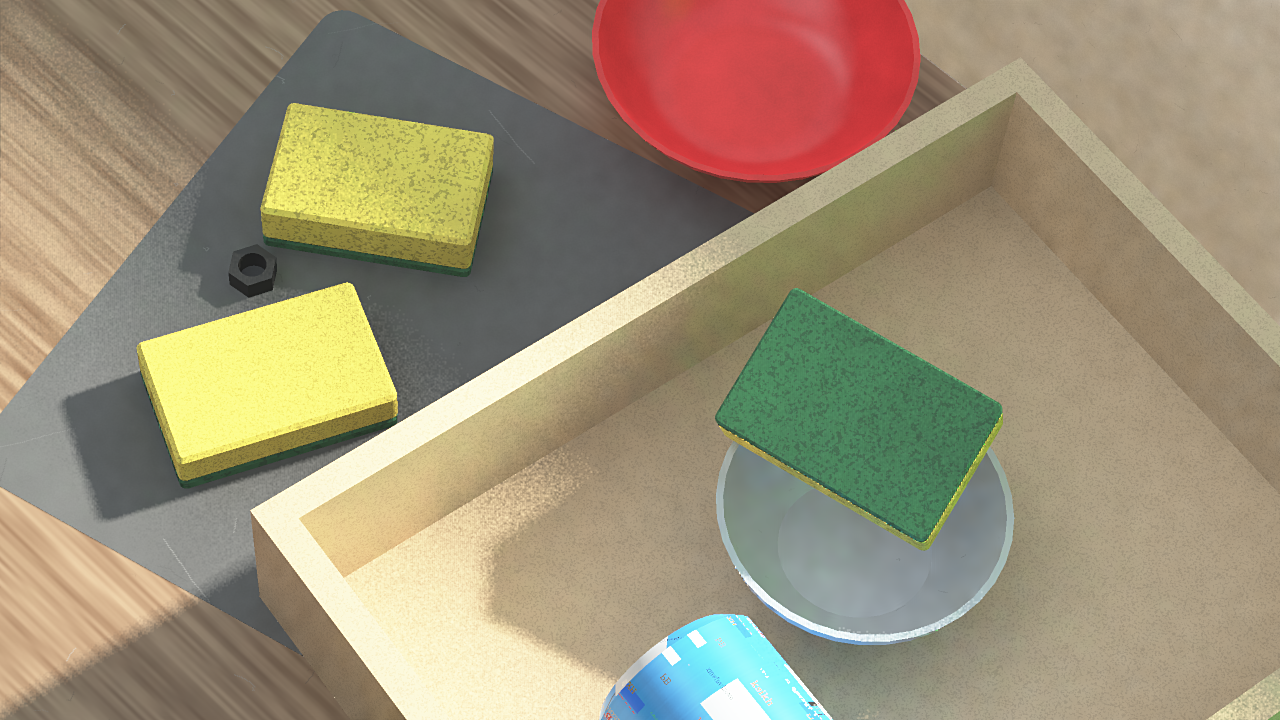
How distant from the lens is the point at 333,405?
1279 millimetres

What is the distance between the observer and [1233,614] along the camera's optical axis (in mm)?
1276

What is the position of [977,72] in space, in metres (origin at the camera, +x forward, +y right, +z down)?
(1.914, 0.214, -0.182)

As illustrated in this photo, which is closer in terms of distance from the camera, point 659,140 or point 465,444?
point 465,444

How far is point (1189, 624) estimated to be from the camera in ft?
4.173

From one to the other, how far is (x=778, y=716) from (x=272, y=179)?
0.352 metres

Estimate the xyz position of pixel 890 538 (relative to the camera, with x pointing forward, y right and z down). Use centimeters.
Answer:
(128.1, 10.6, 7.6)

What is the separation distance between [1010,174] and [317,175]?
31.1 centimetres

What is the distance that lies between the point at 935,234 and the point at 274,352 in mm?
305

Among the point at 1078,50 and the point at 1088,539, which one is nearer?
the point at 1088,539

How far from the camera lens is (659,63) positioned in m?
1.406

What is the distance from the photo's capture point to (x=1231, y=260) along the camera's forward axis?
1844 mm

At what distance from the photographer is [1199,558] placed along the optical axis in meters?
1.289

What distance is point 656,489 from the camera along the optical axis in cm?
129.1

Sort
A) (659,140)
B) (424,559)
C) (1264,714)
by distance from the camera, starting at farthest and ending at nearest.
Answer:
(659,140) → (424,559) → (1264,714)

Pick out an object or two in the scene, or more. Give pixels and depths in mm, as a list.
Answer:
- sponge (860, 418): 1218 mm

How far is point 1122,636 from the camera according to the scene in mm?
1267

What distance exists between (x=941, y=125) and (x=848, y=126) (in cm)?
8.4
